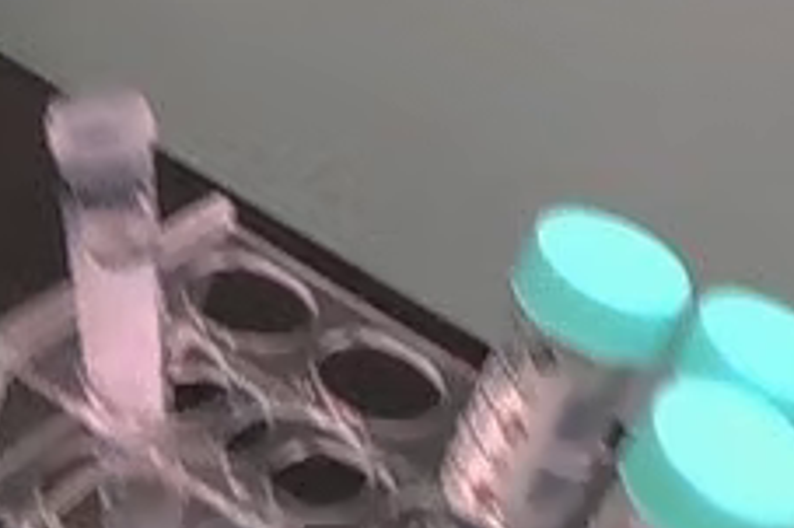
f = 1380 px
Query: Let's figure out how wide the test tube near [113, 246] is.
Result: 1.6 cm.
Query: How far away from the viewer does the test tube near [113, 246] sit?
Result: 25.2 cm.
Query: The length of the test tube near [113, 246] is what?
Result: 6.6 cm.
